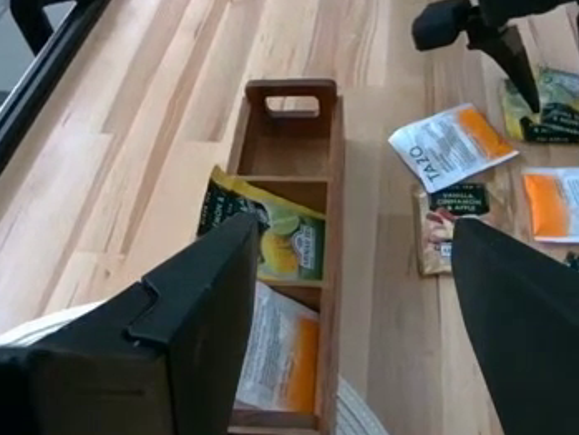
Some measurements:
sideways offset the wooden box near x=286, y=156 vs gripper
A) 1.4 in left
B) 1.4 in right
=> A
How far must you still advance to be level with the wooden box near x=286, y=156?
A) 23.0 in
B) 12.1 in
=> B
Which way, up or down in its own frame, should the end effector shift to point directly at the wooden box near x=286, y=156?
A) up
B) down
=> B
